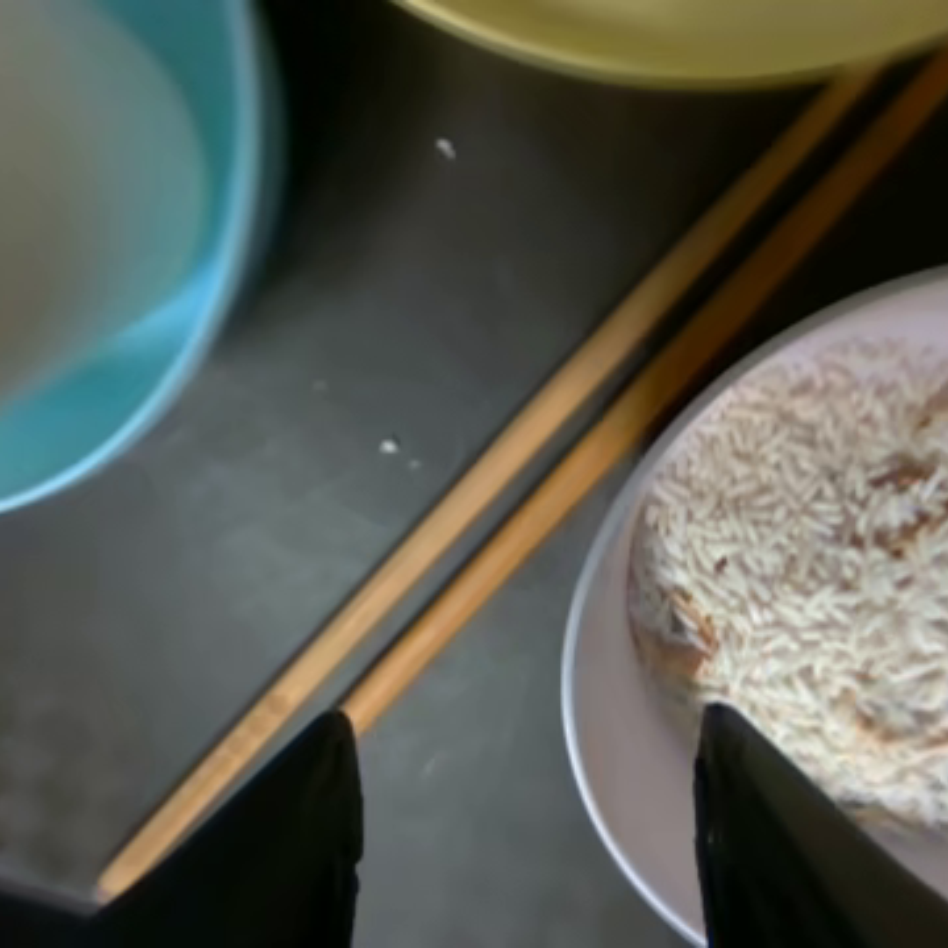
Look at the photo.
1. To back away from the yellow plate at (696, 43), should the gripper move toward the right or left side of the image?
Left
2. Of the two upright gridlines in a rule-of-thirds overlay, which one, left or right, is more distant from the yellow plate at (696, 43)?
Left
